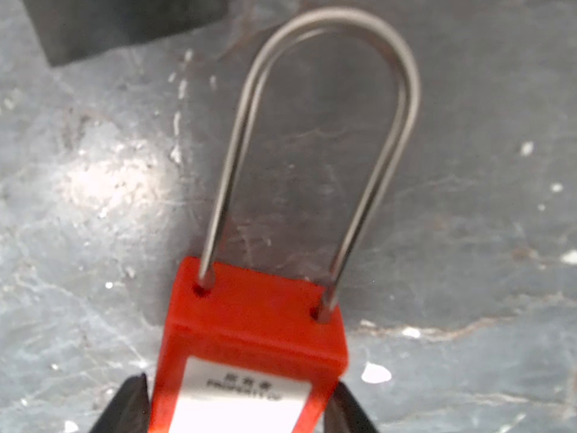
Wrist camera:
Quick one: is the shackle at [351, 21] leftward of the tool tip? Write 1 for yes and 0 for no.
0
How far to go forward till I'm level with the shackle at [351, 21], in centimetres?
1.4 centimetres
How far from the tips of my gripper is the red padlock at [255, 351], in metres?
0.020 metres
